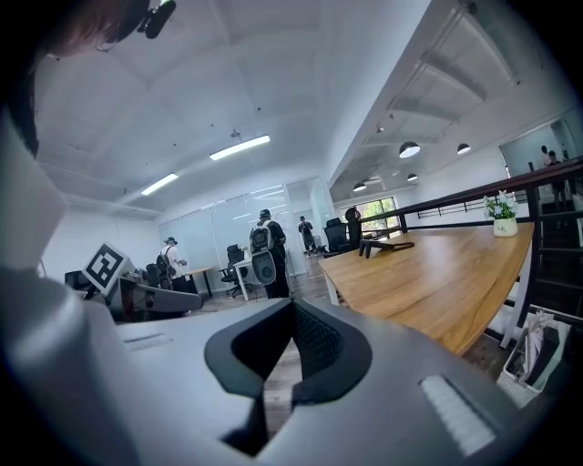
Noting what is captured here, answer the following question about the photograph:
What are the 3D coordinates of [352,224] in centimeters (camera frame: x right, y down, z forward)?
(72.0, -8.1, 171.4)

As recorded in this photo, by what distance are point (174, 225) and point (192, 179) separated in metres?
1.551

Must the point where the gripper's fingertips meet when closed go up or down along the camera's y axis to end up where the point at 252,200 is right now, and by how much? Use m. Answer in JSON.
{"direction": "up", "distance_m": 0.851}

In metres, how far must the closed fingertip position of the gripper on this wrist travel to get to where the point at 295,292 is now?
2.622

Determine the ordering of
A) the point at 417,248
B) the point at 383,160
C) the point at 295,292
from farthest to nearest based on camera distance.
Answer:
the point at 383,160 > the point at 295,292 > the point at 417,248

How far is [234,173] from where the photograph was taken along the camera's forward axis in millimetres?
3518

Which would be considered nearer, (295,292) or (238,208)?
(295,292)

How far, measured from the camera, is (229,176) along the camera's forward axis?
11.557 feet

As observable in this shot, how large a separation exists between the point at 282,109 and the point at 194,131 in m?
1.998

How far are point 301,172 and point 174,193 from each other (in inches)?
158.58

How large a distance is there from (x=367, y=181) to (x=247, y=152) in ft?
16.522

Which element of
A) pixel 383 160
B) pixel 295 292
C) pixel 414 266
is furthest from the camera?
pixel 383 160

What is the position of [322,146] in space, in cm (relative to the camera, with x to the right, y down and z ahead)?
(68.7, -217.2, 321.1)

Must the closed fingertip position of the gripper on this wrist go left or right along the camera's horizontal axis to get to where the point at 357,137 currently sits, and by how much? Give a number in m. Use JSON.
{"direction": "right", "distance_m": 0.914}

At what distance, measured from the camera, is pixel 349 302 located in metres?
0.401

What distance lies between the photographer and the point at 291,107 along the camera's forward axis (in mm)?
2333

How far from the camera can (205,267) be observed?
11.573 ft

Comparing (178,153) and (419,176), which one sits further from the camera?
(419,176)

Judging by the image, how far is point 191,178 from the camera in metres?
3.498

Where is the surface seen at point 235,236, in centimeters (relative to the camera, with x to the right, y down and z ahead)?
(-162.8, 15.0, 355.1)

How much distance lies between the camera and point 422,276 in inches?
14.59

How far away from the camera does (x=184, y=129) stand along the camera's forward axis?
2.117m

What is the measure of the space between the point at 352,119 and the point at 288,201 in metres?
2.354

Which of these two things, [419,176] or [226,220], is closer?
[226,220]

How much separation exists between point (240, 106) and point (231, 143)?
3.323 ft

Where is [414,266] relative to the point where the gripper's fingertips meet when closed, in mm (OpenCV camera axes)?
(495, 95, 358)

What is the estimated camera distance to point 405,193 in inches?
214.33
